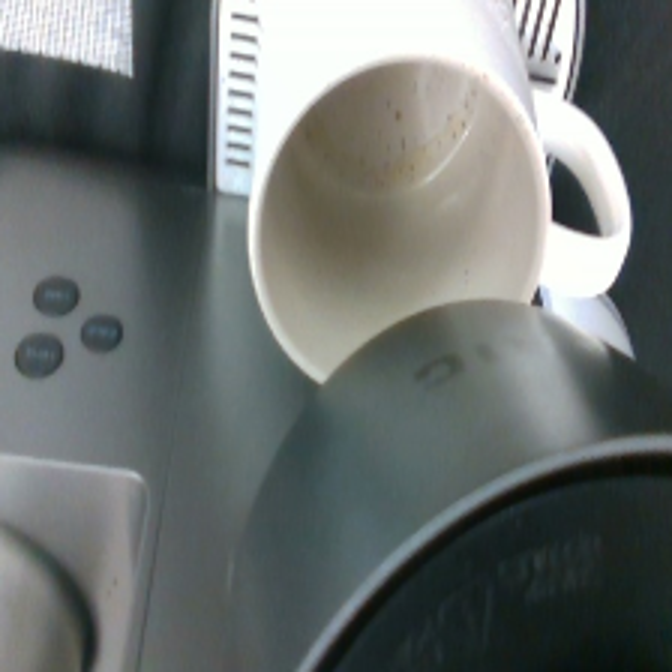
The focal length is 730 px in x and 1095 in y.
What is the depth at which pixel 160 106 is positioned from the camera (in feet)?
1.085

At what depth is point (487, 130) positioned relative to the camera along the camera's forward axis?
286mm

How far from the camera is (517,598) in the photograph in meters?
0.091

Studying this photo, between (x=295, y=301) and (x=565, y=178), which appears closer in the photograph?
(x=295, y=301)

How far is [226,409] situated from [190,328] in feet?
0.107

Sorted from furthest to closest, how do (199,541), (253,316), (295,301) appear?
(253,316) > (295,301) > (199,541)

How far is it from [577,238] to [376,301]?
77 mm

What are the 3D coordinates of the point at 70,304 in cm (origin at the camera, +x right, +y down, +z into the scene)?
(-10.4, -0.8, 28.1)

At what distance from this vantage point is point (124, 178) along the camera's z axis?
12.91 inches

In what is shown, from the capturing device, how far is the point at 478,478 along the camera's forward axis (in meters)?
0.090

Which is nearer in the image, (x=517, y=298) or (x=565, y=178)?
(x=517, y=298)

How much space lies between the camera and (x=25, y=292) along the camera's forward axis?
280 millimetres

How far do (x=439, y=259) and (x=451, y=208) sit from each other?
1.8 centimetres

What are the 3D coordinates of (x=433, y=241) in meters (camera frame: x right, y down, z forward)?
(0.035, -0.026, 0.300)

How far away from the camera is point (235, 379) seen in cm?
27.2

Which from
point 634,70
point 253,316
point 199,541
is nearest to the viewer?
point 199,541

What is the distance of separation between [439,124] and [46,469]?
174mm

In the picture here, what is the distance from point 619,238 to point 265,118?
12.4cm

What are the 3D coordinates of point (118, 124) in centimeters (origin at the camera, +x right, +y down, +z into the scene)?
(-10.3, -6.4, 33.4)

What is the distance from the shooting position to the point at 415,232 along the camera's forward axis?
30.6 cm

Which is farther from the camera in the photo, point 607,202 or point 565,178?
point 565,178

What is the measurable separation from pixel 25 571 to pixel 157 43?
0.154m

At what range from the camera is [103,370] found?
266 millimetres
